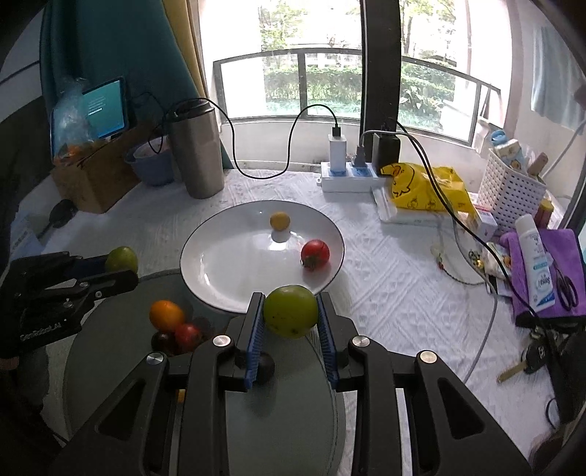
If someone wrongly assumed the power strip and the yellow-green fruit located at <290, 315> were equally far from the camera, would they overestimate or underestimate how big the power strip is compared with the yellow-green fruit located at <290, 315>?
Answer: Underestimate.
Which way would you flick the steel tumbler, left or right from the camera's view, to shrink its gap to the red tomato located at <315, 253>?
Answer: Right.
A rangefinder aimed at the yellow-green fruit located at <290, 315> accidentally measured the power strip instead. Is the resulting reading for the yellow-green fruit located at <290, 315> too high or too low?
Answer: Too high.
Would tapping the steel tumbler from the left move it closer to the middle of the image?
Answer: Yes.
